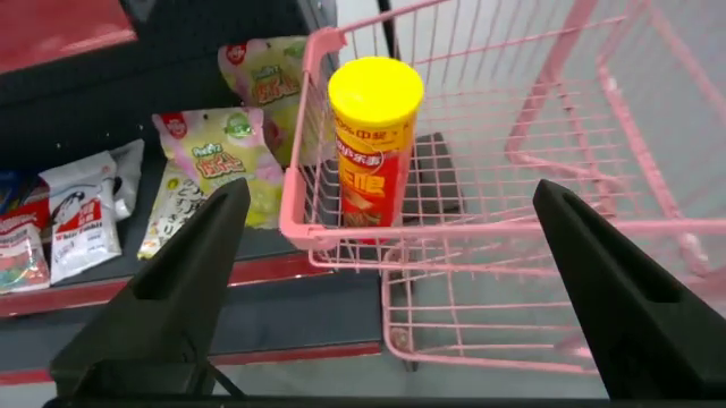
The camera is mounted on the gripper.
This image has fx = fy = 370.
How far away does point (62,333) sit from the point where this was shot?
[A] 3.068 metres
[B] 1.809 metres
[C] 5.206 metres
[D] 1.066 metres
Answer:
[D]
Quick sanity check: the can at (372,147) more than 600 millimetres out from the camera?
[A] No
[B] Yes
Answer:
[A]
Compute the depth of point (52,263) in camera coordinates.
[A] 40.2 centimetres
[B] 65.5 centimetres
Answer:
[B]
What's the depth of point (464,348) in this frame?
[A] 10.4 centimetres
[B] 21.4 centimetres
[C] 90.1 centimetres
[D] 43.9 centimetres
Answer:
[C]
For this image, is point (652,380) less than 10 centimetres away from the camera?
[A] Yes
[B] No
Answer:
[A]
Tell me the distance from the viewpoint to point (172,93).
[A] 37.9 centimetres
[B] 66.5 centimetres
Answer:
[B]
